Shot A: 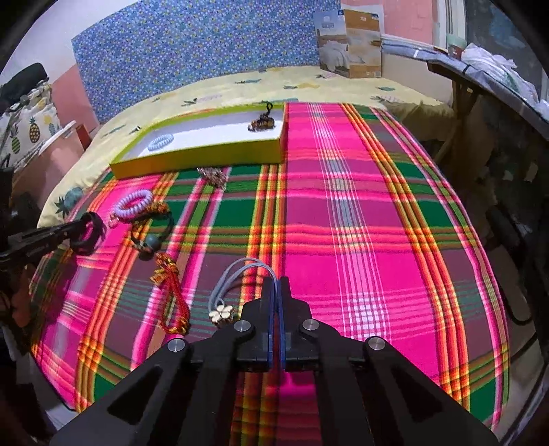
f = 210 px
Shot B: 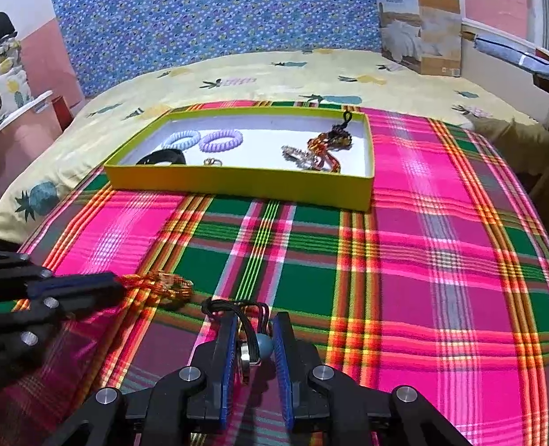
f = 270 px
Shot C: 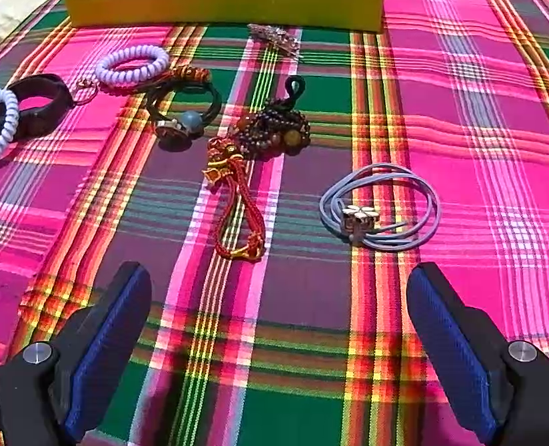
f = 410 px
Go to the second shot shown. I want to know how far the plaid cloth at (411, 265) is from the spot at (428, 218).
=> I'd say 62 mm.
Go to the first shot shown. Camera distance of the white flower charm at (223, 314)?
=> Roughly 118 mm from the viewpoint.
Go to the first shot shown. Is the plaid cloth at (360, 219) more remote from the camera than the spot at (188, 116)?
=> No.
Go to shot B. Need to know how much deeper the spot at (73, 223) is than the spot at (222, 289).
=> About 66 mm.
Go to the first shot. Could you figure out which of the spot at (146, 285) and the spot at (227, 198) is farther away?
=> The more distant is the spot at (227, 198).
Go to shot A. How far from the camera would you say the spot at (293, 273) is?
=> The camera is 150 mm from the spot at (293, 273).
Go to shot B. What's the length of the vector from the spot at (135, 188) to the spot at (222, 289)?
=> Approximately 173 mm.
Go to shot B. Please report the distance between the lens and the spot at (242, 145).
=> It's roughly 317 mm from the lens.
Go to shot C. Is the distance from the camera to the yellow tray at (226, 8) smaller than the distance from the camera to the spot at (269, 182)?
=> No.
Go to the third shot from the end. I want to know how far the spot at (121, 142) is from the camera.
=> Roughly 600 mm from the viewpoint.
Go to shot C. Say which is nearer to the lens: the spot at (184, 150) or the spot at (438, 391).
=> Should be the spot at (438, 391).
